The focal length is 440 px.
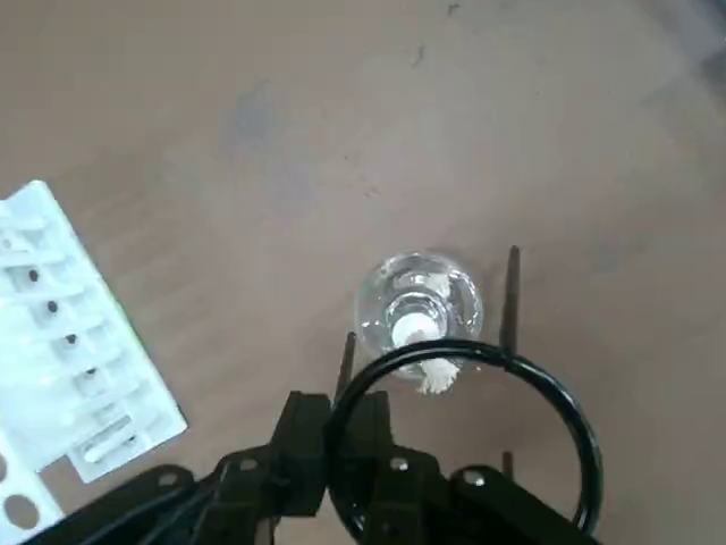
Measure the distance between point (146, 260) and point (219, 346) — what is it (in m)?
0.09

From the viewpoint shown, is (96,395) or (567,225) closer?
(567,225)

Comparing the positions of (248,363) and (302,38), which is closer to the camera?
(302,38)

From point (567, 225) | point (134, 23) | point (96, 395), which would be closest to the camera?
point (567, 225)

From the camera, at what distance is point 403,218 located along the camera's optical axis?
0.30m

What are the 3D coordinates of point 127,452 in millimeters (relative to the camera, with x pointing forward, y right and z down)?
(343, -188, 138)

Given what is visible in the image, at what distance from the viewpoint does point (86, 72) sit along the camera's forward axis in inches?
12.52

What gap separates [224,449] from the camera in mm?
338

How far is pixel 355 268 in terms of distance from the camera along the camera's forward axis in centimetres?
30.9

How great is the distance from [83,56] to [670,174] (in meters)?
0.41

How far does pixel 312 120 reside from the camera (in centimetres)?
30.1

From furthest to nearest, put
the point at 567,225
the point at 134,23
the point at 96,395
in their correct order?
1. the point at 96,395
2. the point at 134,23
3. the point at 567,225

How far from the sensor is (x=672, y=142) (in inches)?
10.75

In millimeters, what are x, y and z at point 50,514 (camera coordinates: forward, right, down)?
(253, -183, 138)

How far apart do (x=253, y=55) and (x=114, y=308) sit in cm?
21.3

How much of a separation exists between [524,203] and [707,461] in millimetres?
213

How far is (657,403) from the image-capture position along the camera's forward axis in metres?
0.29

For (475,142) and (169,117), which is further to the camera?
(169,117)

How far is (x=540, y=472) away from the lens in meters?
0.31

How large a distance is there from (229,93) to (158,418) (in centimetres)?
24.8

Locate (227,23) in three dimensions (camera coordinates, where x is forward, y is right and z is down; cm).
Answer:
(30.1, -9.6, -17.6)

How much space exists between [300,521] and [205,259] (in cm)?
21.3

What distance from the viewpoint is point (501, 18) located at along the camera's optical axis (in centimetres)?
27.8
